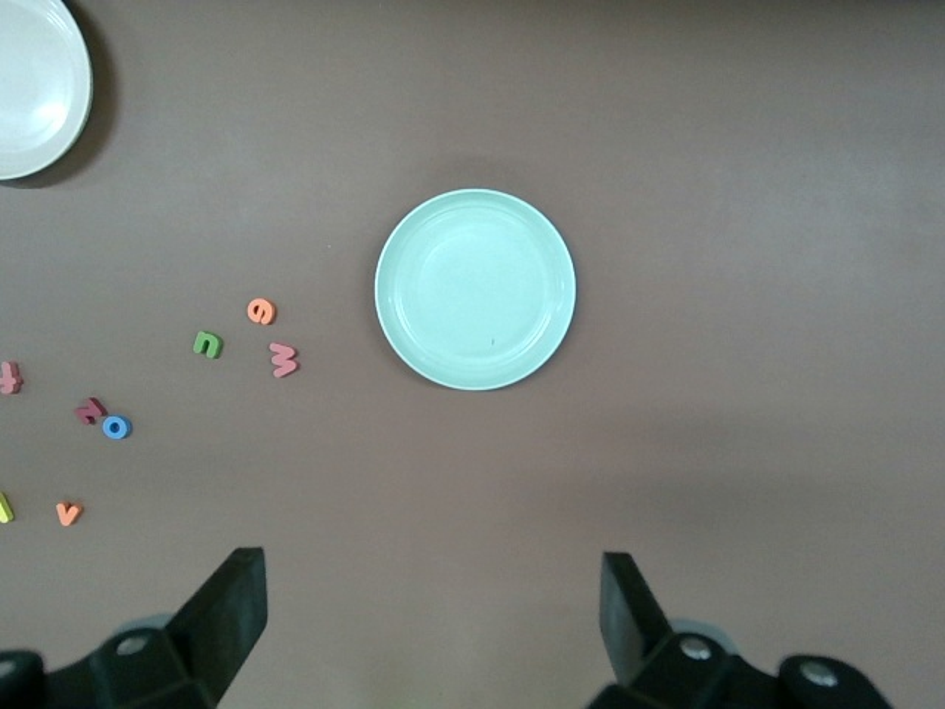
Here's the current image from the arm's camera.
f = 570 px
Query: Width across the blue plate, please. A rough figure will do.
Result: Probably around 8in.
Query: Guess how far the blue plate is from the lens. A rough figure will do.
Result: Approximately 23in.
